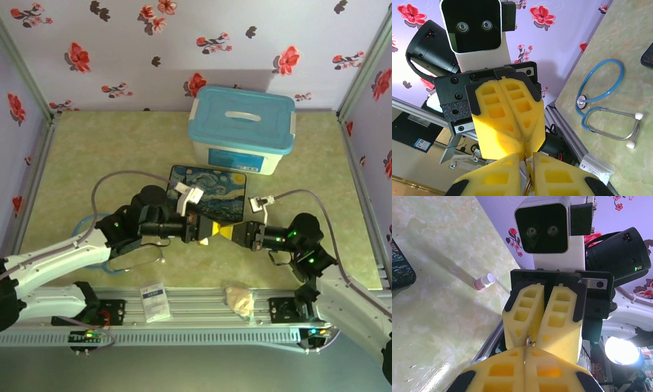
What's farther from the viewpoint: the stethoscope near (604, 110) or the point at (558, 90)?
the point at (558, 90)

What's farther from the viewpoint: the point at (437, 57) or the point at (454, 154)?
the point at (454, 154)

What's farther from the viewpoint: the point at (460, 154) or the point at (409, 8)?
the point at (460, 154)

